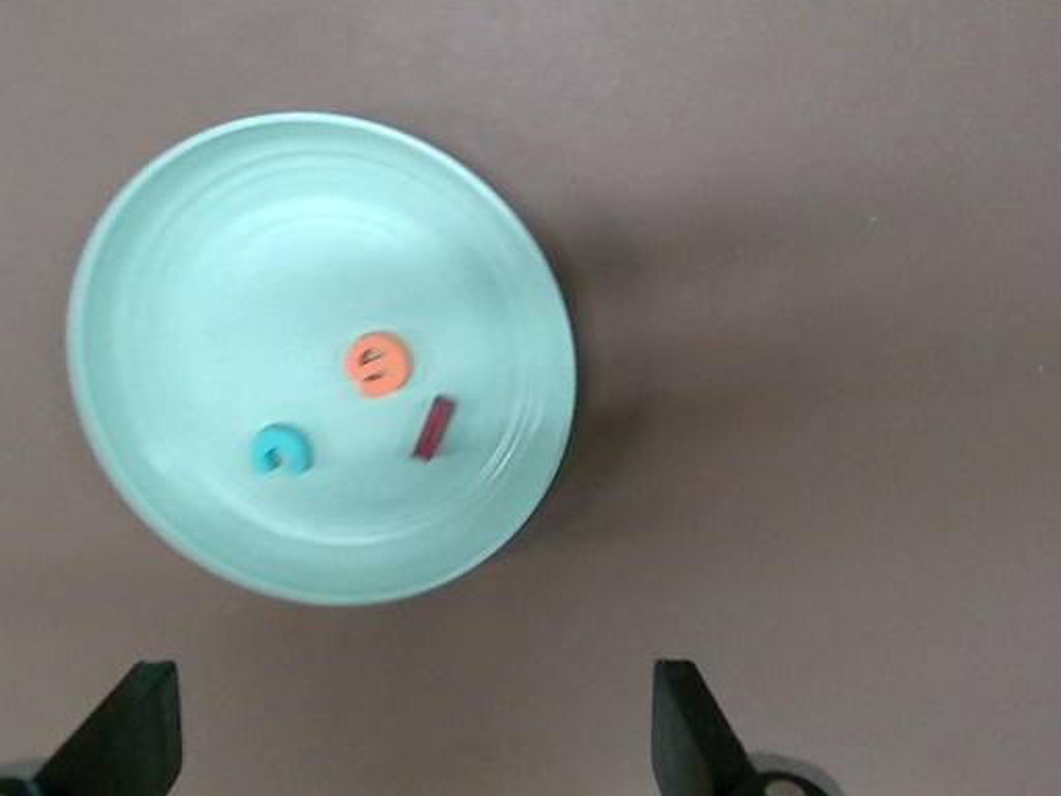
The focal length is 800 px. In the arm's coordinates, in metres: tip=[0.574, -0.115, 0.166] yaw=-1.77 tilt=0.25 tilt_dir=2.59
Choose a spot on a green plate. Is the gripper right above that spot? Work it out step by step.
Green plate: at (282, 236)
Going straight down, the gripper lands at: (480, 394)
Error right in the picture ≈ -0.077 m
Error up in the picture ≈ 0.063 m
Picture right, in the arm's axes = (cos(yaw), sin(yaw)) = (cos(-1.77), sin(-1.77)) = (-0.198, -0.980)
Picture up, in the arm's axes = (-sin(yaw), cos(yaw)) = (0.980, -0.198)
Move = error right * picture right + error up * picture up = -0.077 * (-0.198, -0.980) + 0.063 * (0.980, -0.198) = (0.077, 0.063) m
Goal = tip + move = (0.574, -0.115) + (0.077, 0.063) = (0.651, -0.052) m
Length of the move = sqrt(0.077^2 + 0.063^2) = 0.099 m
Lined up (within 0.02 m)? 0.099 >= 0.02, so no
